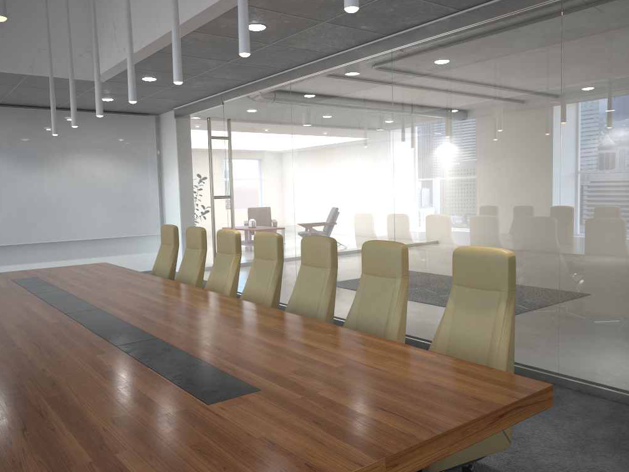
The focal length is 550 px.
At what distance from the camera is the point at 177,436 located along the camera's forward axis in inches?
80.2

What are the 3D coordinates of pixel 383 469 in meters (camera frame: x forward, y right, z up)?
(1.82, 0.23, -0.77)

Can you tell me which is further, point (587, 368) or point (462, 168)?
point (462, 168)

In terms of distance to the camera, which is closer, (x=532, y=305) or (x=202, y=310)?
(x=202, y=310)

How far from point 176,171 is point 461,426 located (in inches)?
392

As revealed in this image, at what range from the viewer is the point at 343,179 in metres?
7.06

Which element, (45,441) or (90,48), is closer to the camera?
(45,441)

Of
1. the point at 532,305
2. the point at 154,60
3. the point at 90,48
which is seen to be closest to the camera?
the point at 532,305

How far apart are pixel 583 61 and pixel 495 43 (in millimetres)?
901

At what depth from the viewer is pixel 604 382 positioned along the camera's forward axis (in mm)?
4582

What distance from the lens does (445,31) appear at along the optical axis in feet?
18.4

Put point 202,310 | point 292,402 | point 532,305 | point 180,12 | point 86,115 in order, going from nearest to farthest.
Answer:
point 292,402, point 202,310, point 532,305, point 180,12, point 86,115

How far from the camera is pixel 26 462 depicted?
186 cm

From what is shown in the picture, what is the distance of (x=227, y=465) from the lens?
180 cm

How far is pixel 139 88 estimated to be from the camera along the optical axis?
8.82m

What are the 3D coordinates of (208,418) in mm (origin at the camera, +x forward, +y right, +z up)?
(2186, -419, -723)

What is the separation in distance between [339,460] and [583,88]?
3989 mm

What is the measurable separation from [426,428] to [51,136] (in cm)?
1023

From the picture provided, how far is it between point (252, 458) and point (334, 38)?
5.33 meters

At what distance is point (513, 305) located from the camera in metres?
3.32

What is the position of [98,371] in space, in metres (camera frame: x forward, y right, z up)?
(2.82, -1.10, -0.69)

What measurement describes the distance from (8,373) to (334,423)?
180 centimetres

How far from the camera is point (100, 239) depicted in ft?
36.8
